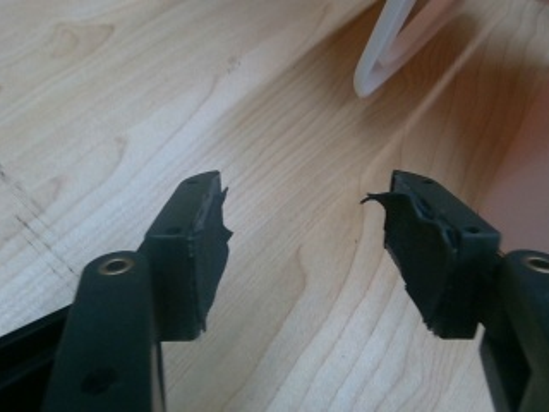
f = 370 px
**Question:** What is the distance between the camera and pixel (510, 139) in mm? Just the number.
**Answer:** 237

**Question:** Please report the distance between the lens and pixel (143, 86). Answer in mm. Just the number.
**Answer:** 192

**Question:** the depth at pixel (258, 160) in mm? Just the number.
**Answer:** 187

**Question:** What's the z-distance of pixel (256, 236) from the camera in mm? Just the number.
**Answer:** 167

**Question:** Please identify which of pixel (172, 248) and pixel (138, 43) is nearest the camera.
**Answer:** pixel (172, 248)

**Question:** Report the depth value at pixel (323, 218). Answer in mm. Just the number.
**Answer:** 179

